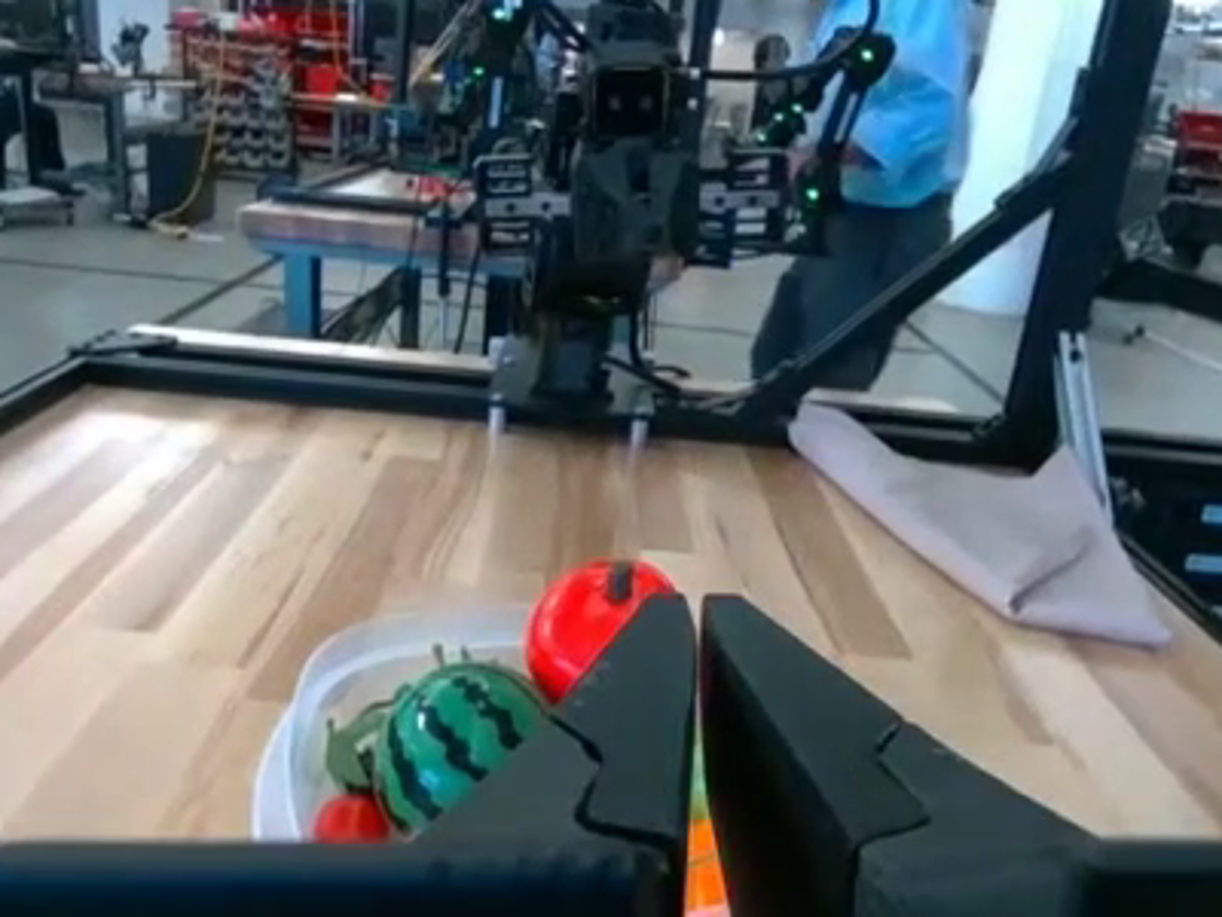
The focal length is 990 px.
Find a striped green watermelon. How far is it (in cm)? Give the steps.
Pixel: (468, 713)
Opposite edges: (376, 792), (515, 672)
Span in the image = √((515 − 376)² + (792 − 672)²) = 184 px
Physical span ≈ 5.5 cm
Depth = focal length × physical span ÷ span in the image = 990 × 5.5 ÷ 184 = 29.6 cm
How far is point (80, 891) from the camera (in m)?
0.035
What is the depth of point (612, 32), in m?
0.585
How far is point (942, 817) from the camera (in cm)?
6.1
